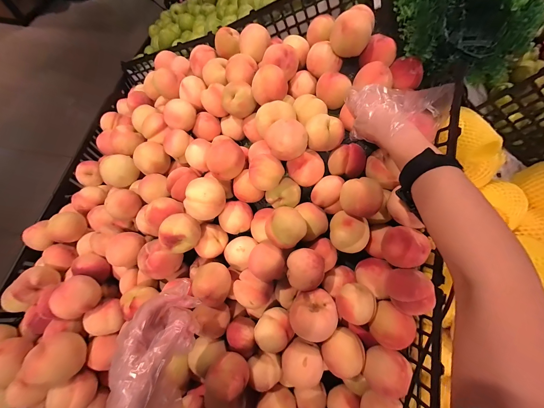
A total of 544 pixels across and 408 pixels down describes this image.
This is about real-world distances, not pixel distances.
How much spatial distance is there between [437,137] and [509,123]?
0.160 m

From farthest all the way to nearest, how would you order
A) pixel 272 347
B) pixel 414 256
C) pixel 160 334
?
1. pixel 272 347
2. pixel 414 256
3. pixel 160 334

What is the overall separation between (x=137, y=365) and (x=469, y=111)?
0.594m

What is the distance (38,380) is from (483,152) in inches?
30.79

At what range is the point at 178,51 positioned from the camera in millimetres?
658

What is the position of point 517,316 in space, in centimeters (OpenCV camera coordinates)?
(17.7, 8.1, 16.9)

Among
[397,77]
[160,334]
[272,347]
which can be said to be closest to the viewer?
[160,334]

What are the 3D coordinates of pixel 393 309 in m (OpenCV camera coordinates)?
(0.198, 0.172, 0.384)

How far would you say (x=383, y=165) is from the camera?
0.409 meters

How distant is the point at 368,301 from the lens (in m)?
0.372

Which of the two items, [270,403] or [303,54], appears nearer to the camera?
[270,403]

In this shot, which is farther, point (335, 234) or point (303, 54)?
point (303, 54)

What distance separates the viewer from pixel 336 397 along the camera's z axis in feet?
1.446

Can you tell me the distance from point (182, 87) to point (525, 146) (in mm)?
740

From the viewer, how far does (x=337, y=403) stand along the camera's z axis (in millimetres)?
434

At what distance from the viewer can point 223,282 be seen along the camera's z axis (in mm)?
415

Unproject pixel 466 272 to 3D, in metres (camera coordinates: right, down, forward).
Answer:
(0.169, 0.060, 0.205)

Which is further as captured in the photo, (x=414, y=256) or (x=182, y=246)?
(x=182, y=246)

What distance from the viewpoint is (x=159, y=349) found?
261mm

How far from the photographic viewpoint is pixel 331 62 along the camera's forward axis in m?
0.474

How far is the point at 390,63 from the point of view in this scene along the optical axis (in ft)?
1.523

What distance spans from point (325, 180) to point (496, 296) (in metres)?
0.293

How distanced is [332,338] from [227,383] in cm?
18.0
